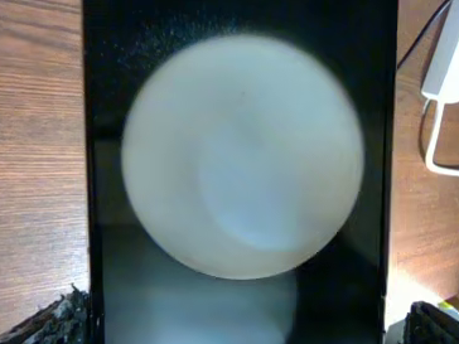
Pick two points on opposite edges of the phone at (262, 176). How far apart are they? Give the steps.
Real span ≈ 7.1 cm
Edges: (88, 176), (390, 176)
Apparent span = 390 − 88 = 302 px
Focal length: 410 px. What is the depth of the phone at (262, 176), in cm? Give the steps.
Distance from the camera = focal length × real span / apparent span = 410 × 7.1 / 302 = 9.6 cm
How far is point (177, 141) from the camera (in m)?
0.09
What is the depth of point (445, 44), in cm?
44.7
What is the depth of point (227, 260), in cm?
9.8
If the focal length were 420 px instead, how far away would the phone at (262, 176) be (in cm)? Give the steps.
Distance from the camera = focal length × real span / apparent span = 420 × 7.1 / 302 = 9.9 cm
